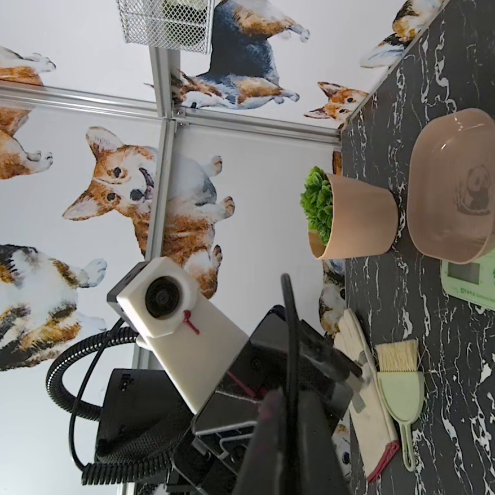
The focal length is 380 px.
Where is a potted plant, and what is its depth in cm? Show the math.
Pixel: (349, 210)
Endpoints: (302, 207), (394, 237)
Size in pixels = √((394 − 302)² + (237 − 207)²) = 97 px
Real size ≈ 15.9 cm
Depth = focal length × real size ÷ size in pixels = 380 × 15.9 ÷ 97 = 62.3 cm
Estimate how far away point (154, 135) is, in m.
0.89
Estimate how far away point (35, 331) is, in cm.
71.8
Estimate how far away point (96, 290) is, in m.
0.77
